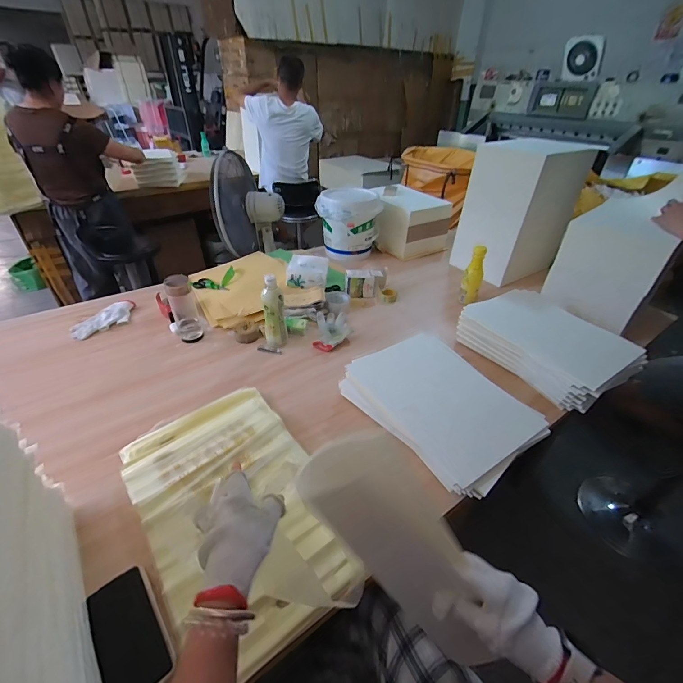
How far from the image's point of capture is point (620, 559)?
1352 mm

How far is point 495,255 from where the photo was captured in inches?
50.94

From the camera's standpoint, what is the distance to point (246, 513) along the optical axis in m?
0.371

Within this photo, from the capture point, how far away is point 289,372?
36.83 inches

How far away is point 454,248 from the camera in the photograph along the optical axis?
1.463m

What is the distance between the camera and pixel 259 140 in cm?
228.3

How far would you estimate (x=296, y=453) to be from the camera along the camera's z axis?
0.664 m

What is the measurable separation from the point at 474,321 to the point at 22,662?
1.006m

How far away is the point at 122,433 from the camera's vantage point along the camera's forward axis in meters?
0.778

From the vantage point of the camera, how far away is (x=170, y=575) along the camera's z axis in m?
0.531

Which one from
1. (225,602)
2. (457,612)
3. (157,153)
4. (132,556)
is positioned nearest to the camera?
(225,602)

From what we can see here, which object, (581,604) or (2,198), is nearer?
(581,604)

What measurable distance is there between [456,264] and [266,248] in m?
0.832

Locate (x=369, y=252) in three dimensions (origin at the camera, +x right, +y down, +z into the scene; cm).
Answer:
(11.9, -38.2, 148.3)

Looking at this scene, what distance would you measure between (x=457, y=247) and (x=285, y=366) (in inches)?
36.89

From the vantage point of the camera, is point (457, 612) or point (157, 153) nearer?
point (457, 612)

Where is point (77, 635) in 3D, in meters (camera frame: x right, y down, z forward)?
(-0.339, 0.377, 0.441)

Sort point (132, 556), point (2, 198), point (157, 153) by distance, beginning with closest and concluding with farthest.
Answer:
1. point (132, 556)
2. point (2, 198)
3. point (157, 153)

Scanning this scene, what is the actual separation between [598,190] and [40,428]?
227.6 centimetres

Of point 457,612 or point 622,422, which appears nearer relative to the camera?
point 457,612

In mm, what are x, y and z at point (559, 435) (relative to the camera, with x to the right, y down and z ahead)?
(961, 414, 1518)

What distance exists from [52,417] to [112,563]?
0.376 meters

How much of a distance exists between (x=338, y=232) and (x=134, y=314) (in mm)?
795
